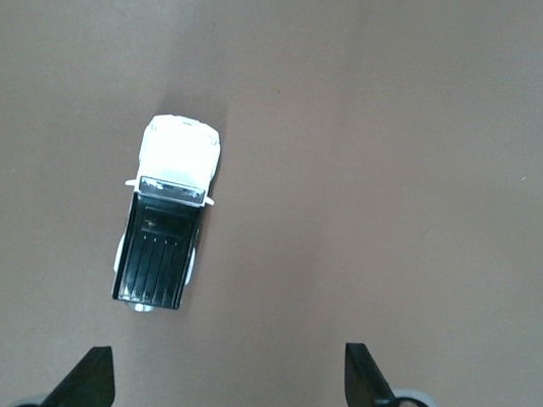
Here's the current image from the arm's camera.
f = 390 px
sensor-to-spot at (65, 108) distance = 10.2 in.
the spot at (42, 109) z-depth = 10.1 in.
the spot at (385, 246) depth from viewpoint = 13.1 in.
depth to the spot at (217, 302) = 12.1 in.
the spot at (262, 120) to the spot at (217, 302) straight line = 5.7 in.
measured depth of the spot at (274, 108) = 11.5 in.
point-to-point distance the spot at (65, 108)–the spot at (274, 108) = 5.7 in.
